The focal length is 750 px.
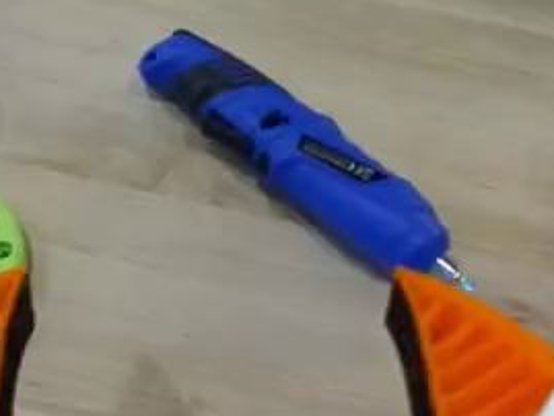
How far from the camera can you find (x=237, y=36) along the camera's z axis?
1.356 ft

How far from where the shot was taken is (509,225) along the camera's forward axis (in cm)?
39.8

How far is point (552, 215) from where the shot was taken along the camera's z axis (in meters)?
0.40

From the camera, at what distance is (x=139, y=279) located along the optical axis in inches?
13.41

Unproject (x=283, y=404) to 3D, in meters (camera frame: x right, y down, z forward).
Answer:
(0.002, 0.087, 0.329)

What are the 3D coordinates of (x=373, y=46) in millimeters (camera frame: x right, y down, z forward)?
(52, -88, 426)

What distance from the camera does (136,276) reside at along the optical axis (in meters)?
0.34

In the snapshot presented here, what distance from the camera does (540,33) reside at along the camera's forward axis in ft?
1.46

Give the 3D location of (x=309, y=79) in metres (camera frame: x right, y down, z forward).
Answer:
(0.017, -0.068, 0.412)

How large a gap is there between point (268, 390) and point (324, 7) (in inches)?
8.61

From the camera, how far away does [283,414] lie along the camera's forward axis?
12.89 inches

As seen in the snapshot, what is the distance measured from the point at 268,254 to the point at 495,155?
14.0 cm

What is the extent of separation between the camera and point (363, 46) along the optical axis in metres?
0.42

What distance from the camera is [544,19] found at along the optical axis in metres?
0.45

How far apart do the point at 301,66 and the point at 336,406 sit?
18.4 centimetres

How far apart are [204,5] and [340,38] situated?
0.251 ft
